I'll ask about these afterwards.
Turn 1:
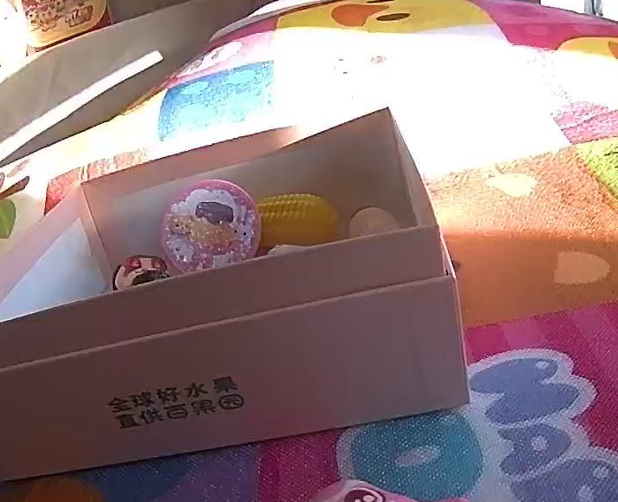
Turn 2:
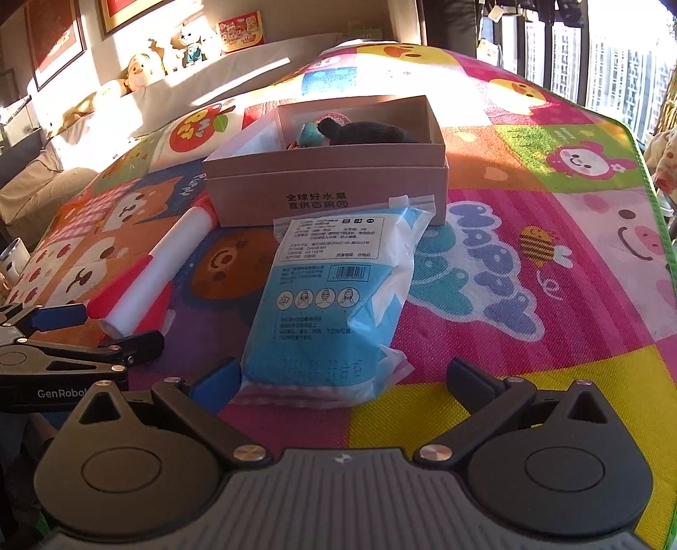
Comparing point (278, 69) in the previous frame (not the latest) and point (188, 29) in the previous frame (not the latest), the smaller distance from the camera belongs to point (278, 69) in the previous frame (not the latest).
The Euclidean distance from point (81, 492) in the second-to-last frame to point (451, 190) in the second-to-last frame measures 272 mm.
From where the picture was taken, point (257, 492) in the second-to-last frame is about 196 mm away.
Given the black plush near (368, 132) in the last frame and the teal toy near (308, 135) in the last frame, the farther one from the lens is the teal toy.
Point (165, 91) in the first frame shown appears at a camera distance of 555 mm.
